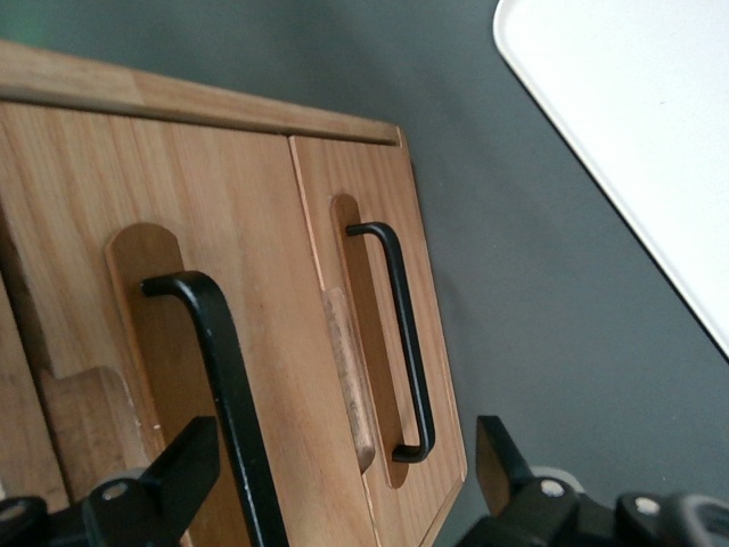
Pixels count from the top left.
### Camera-to-handle at [222, 389] range?
15.3 cm

### Not the pixel distance, the real one: how far is the handle at [222, 389] from the spot at [436, 52]?
33.3 cm

### Which one is closer to the lens, the spot at [534, 147] or the spot at [145, 478], in this image?
the spot at [145, 478]

### 20 cm: is the spot at [489, 130] farther than that from the camera? Answer yes or no.
yes

### What's the z-distance of the spot at [117, 269] from the camera?
16.0 cm

